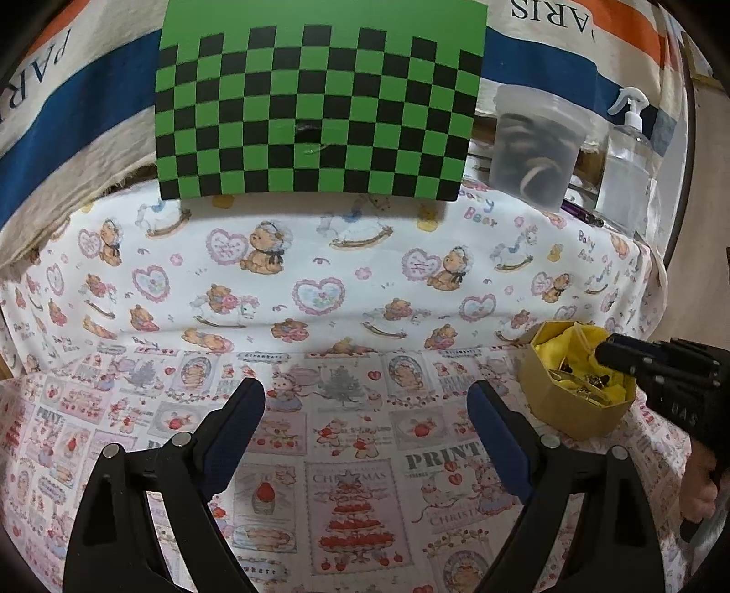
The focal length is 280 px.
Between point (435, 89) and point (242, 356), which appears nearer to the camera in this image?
point (435, 89)

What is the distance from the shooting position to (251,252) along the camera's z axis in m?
0.17

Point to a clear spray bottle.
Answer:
(628, 169)

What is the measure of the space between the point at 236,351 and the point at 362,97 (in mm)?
210

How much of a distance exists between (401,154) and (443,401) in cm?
17.5

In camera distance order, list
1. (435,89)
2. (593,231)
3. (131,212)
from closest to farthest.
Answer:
(435,89), (131,212), (593,231)

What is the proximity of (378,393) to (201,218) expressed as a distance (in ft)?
0.58

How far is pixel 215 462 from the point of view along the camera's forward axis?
6.5cm

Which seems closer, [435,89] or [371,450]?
[435,89]

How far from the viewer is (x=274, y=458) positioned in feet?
0.49

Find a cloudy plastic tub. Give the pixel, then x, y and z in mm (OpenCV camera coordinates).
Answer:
(536, 146), at (144, -131, 173)

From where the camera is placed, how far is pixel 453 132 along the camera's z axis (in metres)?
0.12

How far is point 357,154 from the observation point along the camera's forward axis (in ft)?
0.42

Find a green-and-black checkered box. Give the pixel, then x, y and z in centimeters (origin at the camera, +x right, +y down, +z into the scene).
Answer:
(315, 110), at (-2.3, -9.4, 11.0)

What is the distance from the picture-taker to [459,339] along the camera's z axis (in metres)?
0.25

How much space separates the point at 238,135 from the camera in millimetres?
111

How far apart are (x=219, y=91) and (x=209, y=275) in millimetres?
121

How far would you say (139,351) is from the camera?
202 mm

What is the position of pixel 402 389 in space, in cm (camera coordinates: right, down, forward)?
(3.0, 6.6, 21.0)

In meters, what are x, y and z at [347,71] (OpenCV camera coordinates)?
(-0.008, -0.111, 0.099)
